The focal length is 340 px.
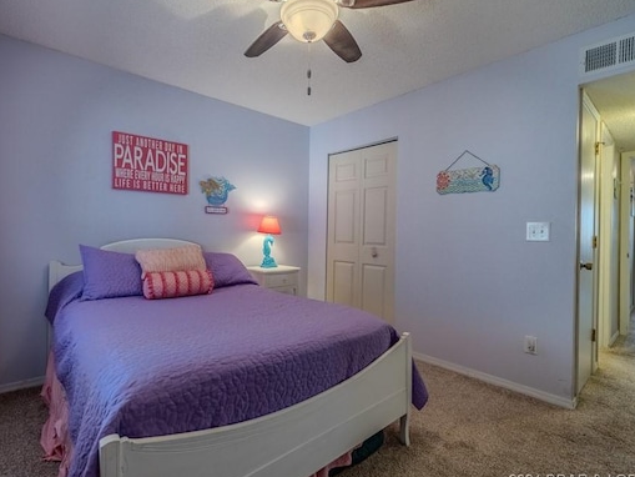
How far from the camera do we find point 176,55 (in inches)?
91.2

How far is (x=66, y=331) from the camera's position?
1554 millimetres

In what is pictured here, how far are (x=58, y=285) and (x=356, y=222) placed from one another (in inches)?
104

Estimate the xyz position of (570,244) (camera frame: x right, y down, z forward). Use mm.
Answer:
(1582, 31, 2285)

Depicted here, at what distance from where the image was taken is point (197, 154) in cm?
300

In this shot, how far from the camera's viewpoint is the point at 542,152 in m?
2.39

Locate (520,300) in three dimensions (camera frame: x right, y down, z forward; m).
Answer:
(1.39, 0.42, 2.49)

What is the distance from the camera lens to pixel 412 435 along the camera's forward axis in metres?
1.88

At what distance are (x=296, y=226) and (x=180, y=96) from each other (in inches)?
71.6

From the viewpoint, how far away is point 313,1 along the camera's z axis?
1.39 metres

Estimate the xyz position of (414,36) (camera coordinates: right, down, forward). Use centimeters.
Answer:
(61, -130, 219)

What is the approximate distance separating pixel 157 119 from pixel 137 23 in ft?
2.93

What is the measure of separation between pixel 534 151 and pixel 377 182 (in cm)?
132

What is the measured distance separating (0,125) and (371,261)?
3.14 meters

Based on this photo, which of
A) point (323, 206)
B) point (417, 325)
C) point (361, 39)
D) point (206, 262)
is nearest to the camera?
point (361, 39)

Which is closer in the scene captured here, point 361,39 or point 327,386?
point 327,386

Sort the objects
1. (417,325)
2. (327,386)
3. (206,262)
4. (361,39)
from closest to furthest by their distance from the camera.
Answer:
1. (327,386)
2. (361,39)
3. (206,262)
4. (417,325)

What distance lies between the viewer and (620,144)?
363 centimetres

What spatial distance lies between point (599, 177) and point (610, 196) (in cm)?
67

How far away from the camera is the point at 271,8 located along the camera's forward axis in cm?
186

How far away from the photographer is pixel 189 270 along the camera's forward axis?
7.52 feet

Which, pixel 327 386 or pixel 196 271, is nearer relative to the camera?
pixel 327 386

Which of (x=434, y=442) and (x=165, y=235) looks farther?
(x=165, y=235)
